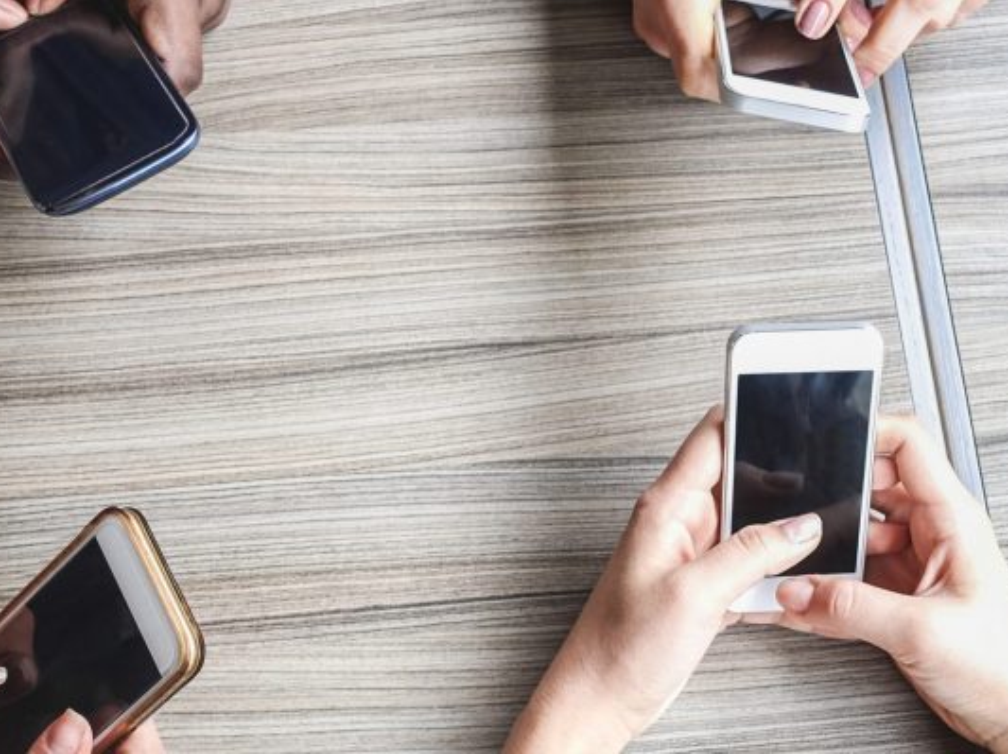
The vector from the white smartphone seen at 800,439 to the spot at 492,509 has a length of 5.2 inches.
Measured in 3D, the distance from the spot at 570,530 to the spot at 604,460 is 1.3 inches.
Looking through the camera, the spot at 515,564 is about 29.3 inches away.
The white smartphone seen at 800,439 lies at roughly 28.7 inches from the camera.
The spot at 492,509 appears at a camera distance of 29.5 inches.
